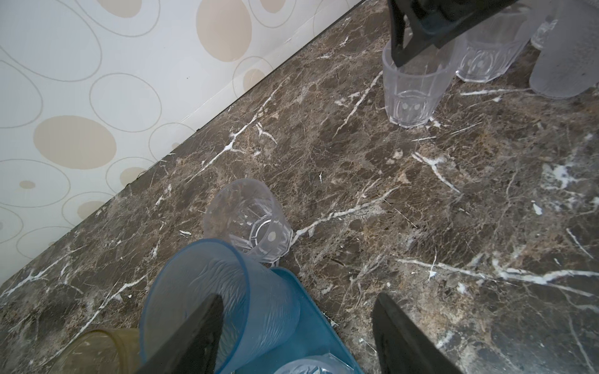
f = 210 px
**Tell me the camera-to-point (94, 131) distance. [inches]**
15.2 inches

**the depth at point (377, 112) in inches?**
13.0 inches

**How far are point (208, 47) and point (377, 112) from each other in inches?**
13.1 inches

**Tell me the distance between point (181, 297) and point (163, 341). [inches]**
1.1 inches

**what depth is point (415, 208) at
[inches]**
10.1 inches

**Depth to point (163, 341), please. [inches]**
5.6 inches

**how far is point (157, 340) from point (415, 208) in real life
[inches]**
10.8 inches

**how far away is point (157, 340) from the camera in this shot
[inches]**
5.5 inches

